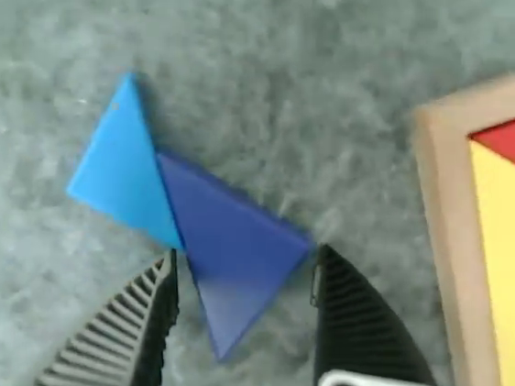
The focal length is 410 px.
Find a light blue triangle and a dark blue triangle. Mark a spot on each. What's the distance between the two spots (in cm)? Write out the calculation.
Light blue triangle: pixel (121, 171), depth ≈ 10.8 cm
Dark blue triangle: pixel (231, 259), depth ≈ 11.7 cm
Difference across the image ≈ 3.7 cm
Depth difference = 11.7 − 10.8 = 0.9 cm
Straight-line distance = √(difference across the image² + depth difference²) = √(3.7² + 0.9²) = 3.8 cm
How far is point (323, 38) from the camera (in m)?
0.109
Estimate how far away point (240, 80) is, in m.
0.110
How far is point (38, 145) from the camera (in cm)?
11.2
